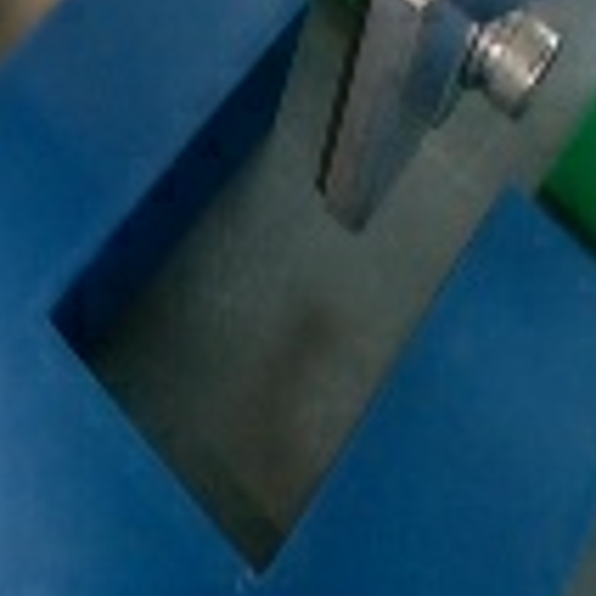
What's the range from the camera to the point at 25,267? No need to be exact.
approx. 124 mm
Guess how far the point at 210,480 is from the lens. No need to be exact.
approx. 153 mm
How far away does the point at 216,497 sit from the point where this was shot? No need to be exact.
approx. 152 mm
